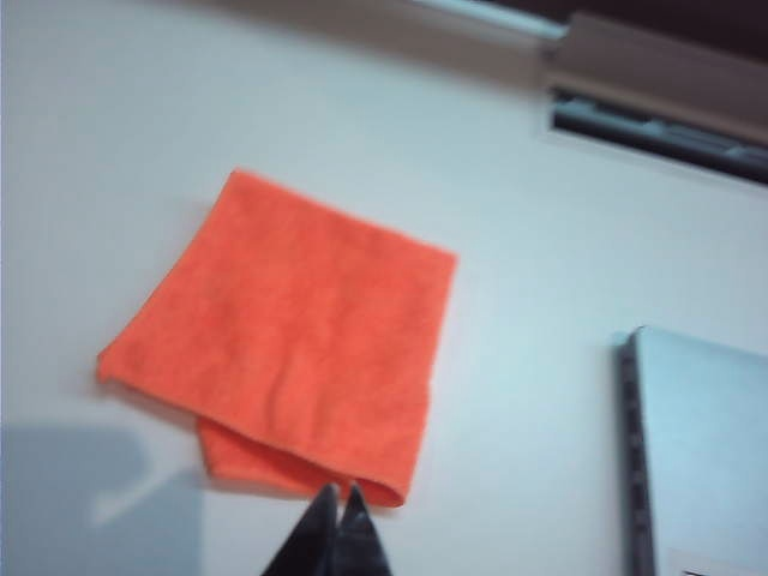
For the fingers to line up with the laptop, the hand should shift 6.9 in to the right.
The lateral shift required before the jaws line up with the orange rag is 1.9 in to the left.
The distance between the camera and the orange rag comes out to 11.6 in.
